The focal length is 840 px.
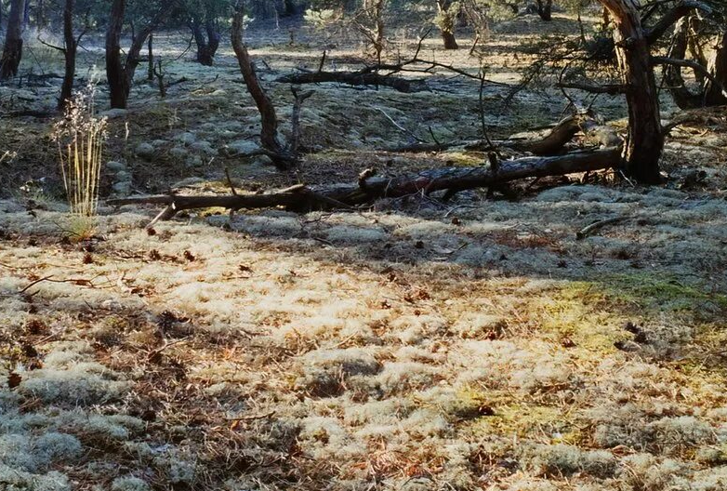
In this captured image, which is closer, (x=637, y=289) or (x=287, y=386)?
(x=287, y=386)

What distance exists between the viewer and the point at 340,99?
40.9ft

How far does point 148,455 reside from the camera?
2.89 meters

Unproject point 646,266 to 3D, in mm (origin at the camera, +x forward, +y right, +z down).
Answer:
(5112, 1638, 105)

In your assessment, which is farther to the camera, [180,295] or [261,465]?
[180,295]

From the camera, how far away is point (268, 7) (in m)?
34.8

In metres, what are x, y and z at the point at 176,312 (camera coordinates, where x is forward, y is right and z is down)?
(4.19, -0.93, 0.33)

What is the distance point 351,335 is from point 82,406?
4.29 feet

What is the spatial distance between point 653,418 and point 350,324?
4.65ft

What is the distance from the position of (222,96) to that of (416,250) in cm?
711

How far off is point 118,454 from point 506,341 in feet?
6.12

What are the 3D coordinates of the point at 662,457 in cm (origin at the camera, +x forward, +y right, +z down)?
(305, 100, 70)

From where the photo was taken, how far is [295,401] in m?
3.37

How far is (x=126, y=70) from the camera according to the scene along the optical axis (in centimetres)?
1073

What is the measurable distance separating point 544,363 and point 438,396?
0.58 metres

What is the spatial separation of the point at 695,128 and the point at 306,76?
6.70 meters

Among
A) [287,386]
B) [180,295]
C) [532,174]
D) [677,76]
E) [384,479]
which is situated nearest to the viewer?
[384,479]

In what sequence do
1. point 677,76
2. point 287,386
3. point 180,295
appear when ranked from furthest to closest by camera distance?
point 677,76
point 180,295
point 287,386

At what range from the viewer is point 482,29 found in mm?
18376

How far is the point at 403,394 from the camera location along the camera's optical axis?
3438mm

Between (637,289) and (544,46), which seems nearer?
(637,289)

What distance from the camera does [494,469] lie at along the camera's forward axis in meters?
2.96

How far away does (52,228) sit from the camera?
581 centimetres
